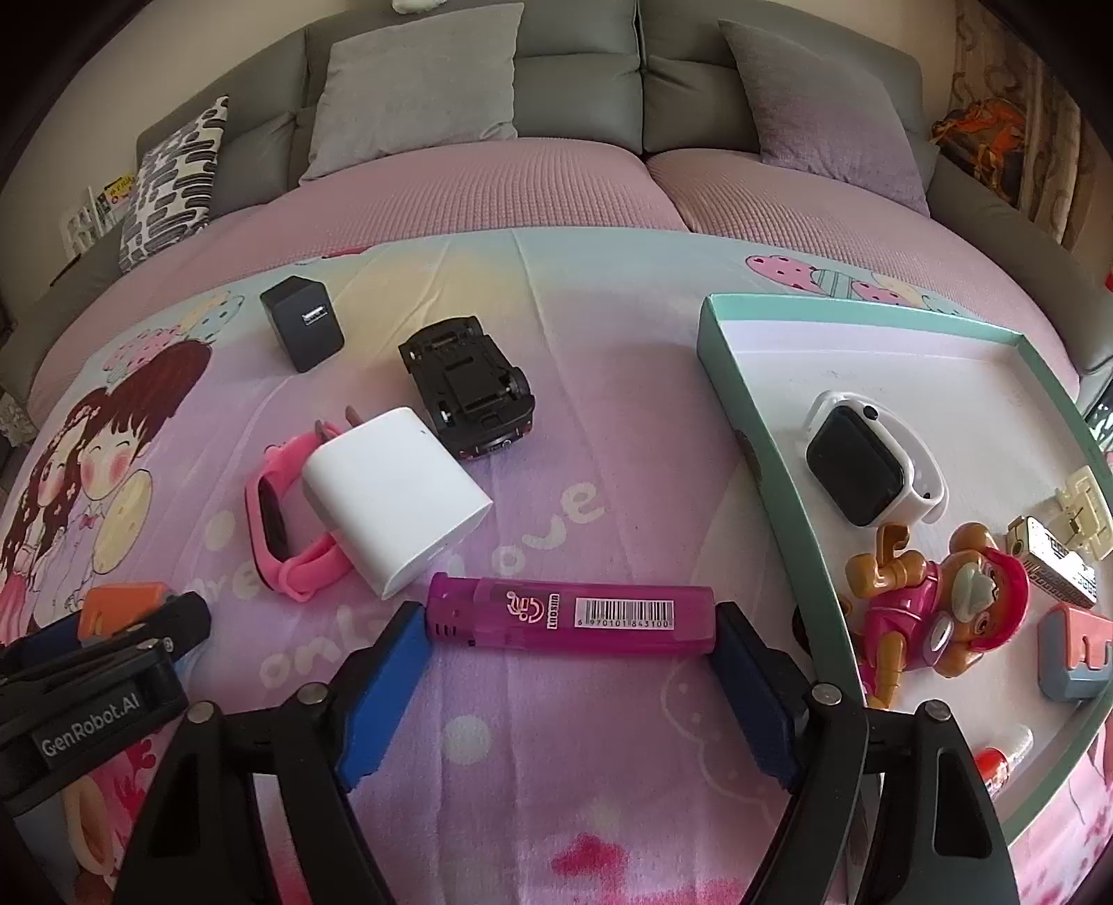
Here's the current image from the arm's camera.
Query: Suppose the right side of the image were blacked out. Would the part of the teal tray at [759, 446] be hidden?
[A] yes
[B] no
Result: A
Query: If the pink lighter at [571, 613] and the black charger at [305, 331] swapped places, would the pink lighter at [571, 613] look bigger to the camera afterward?
[A] yes
[B] no
Result: B
Query: To slide the teal tray at [759, 446] away from the centre of the photo, which side of it should I push, left or right?
[A] left
[B] right
Result: A
Query: Measured horizontally, which side edge of the photo is a shorter distance from the black charger at [305, 331]: left or right?
[A] right
[B] left
Result: B
Query: Going sideways from the left border of the picture to the white watch at [874, 460], would the path cross the white charger at [397, 491]'s horizontal position?
[A] no
[B] yes
Result: B
Query: If you cut the photo vertically between the upturned black toy car at [470, 394] and the white watch at [874, 460], would the white watch at [874, 460] be on the left-hand piece?
[A] no
[B] yes
Result: A
